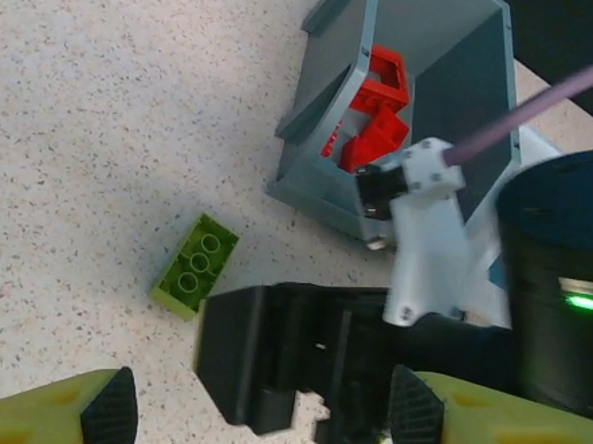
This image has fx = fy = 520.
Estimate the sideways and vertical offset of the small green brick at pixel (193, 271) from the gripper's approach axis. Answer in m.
left by 0.046 and down by 0.115
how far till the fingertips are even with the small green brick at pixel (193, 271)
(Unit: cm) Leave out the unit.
21.0
